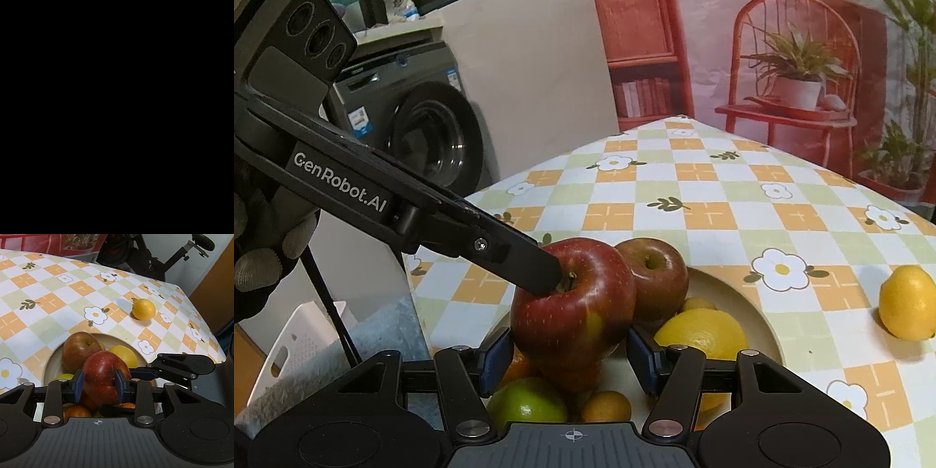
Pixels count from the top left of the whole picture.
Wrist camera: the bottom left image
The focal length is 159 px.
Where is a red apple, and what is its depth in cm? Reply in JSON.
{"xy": [106, 377], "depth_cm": 15.3}
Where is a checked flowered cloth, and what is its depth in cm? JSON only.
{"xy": [16, 303], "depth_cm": 30.1}
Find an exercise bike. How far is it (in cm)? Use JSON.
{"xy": [144, 246], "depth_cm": 113.3}
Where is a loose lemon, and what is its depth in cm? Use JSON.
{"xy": [144, 309], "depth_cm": 36.4}
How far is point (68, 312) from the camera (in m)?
0.333
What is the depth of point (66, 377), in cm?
20.2
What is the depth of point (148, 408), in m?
0.069
